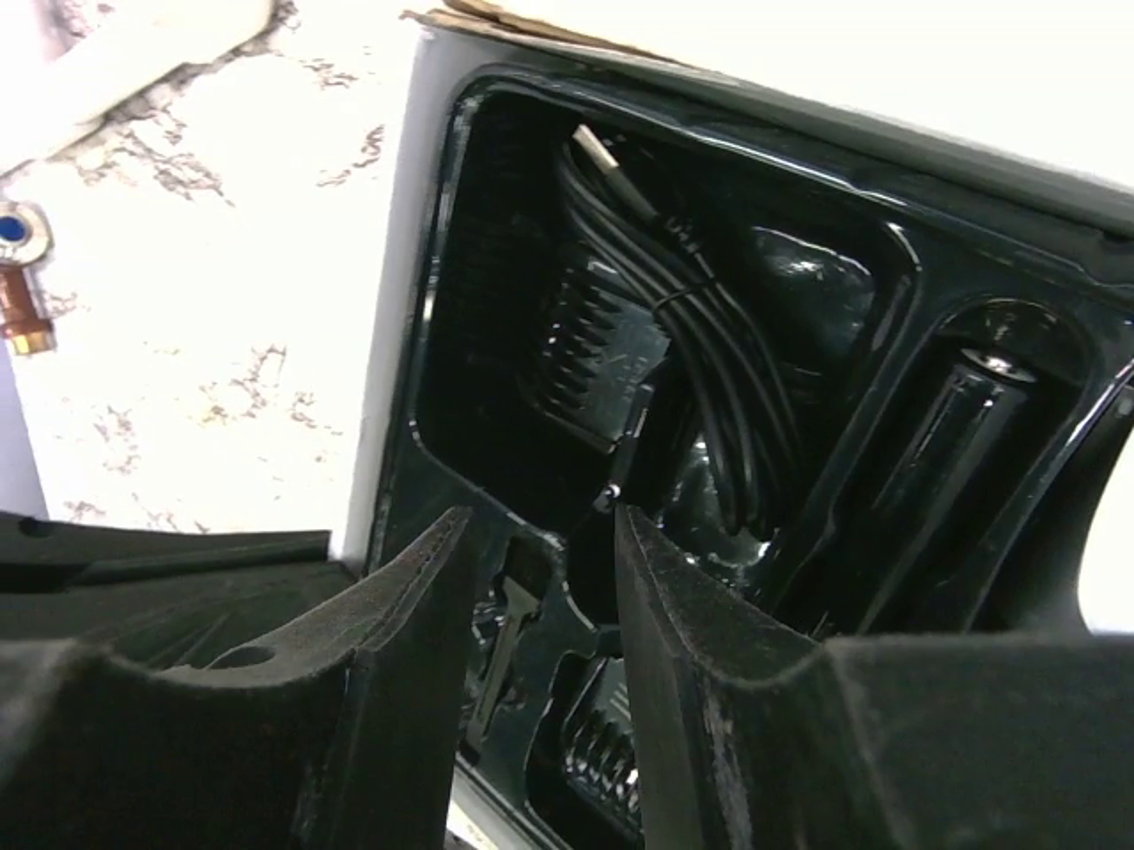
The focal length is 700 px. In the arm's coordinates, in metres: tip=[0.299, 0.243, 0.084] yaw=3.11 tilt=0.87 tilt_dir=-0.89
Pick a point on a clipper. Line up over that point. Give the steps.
Clipper: pixel (957, 463)
Where the gripper would land: (613, 487)
Offset right in the image ≈ 0.073 m
Offset up in the image ≈ 0.022 m
Image right, in the arm's axes = (cos(yaw), sin(yaw)) = (cos(3.11), sin(3.11)) = (-1.000, 0.032)
Image up, in the arm's axes = (-sin(yaw), cos(yaw)) = (-0.032, -1.000)
Move = offset right × image right + offset up × image up = 0.073 × (-1.000, 0.032) + 0.022 × (-0.032, -1.000) = (-0.074, -0.020) m
Target = tip + move = (0.299, 0.243) + (-0.074, -0.020) = (0.225, 0.223) m
Length of the move = √((-0.074)² + (-0.020)²) = 0.077 m
Already lined up (within 0.02 m)? 0.077 ≥ 0.02, so no
